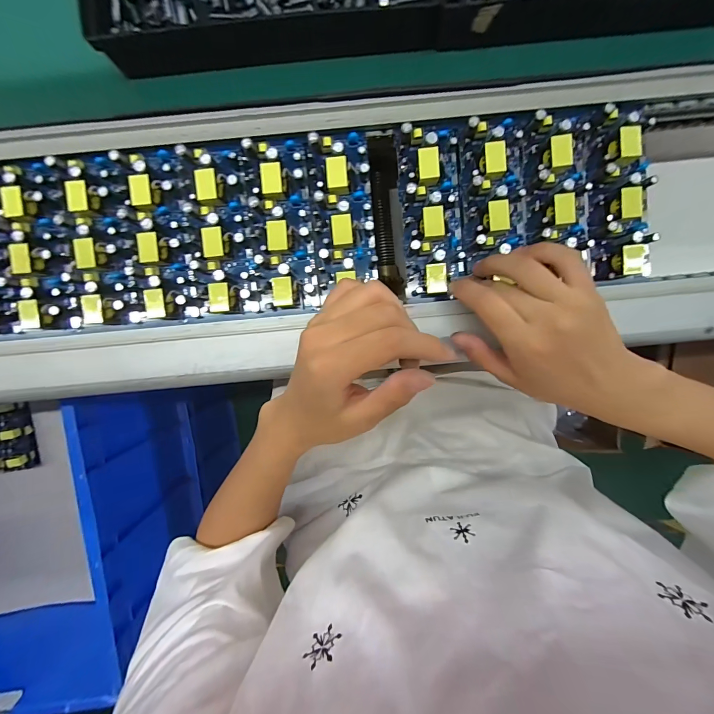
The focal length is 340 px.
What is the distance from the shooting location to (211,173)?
0.248 meters

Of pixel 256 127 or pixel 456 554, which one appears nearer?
pixel 456 554

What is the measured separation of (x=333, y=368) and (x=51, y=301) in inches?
9.67

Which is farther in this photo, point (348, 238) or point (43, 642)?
point (43, 642)

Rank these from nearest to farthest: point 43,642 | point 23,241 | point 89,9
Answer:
point 89,9
point 23,241
point 43,642

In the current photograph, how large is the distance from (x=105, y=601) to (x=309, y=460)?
0.360 metres

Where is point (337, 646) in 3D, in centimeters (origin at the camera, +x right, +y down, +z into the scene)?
(-1.1, 16.2, 18.9)

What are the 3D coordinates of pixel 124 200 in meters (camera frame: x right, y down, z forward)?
(-0.177, -0.119, 0.256)

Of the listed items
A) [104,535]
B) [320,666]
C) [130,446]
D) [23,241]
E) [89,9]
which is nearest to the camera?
[320,666]

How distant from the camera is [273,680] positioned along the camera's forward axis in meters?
0.178

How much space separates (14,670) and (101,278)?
2.671ft

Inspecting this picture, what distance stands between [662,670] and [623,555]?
0.073 m

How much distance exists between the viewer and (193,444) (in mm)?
738

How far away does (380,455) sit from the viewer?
37.6 centimetres

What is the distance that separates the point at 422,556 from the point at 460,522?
0.140 ft

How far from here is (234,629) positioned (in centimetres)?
21.8

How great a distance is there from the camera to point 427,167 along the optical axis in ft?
0.820

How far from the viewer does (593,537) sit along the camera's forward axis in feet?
0.725

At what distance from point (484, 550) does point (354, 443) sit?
7.44 inches

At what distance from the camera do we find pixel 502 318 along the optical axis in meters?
0.215

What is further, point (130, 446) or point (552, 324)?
point (130, 446)

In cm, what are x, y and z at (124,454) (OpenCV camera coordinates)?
(-37.3, 15.7, 53.7)

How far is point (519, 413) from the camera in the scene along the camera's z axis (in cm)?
39.4
